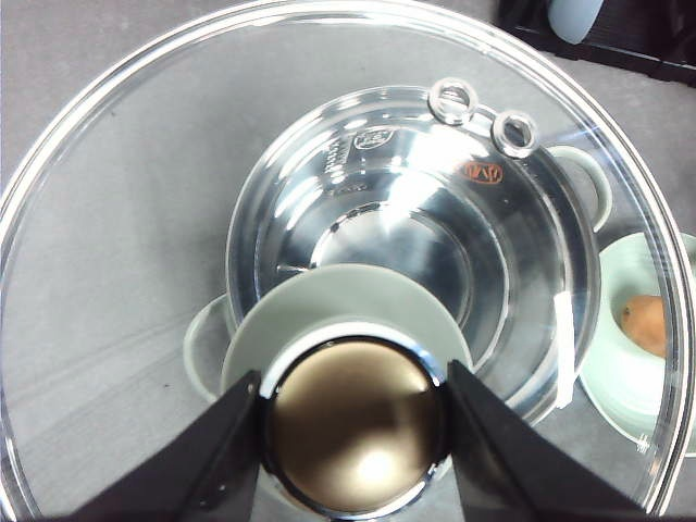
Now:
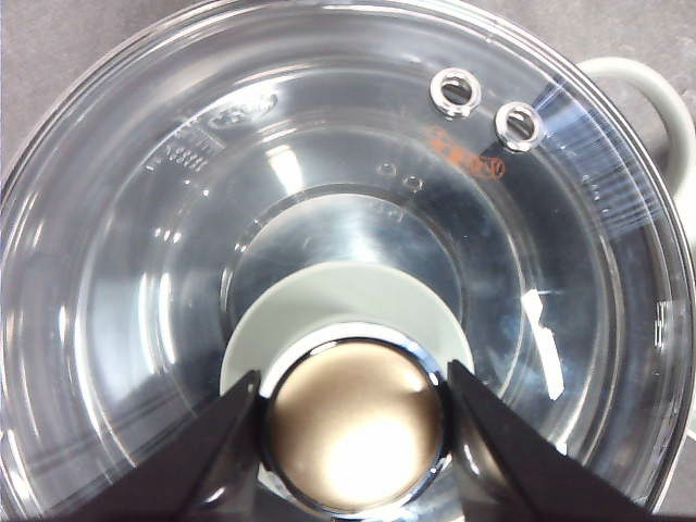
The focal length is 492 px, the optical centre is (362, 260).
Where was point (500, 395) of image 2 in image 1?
[492, 348]
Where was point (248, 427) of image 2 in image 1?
on the gripper
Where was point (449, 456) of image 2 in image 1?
moved
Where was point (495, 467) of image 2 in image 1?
on the gripper
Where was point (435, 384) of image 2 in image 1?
moved
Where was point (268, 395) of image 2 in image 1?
moved
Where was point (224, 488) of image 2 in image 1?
on the gripper
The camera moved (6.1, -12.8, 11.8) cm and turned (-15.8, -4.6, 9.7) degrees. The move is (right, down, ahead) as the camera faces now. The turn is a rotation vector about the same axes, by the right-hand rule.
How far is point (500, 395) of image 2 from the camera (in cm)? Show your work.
In image 1: (492, 348)
Lens distortion: small
Without the rotation = (492, 348) rotated by (15.8, 4.6, -9.7) degrees = (536, 185)
Shift in y = 185 - 395 = -210 px
Pixels from centre = 185 - 260 = -75 px
Depth = (focal length * move down - pixels from centre * move ahead) / shift = (492 * (-12.8) - (-75) * 11.8) / (-210) = (-6297.6 - (-885)) / (-210) = -5412.6 / (-210) = 25.8 cm
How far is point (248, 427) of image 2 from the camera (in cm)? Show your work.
In image 1: it moves with the camera, so can't triangulate
Depth by eye ≈ 10.6 cm
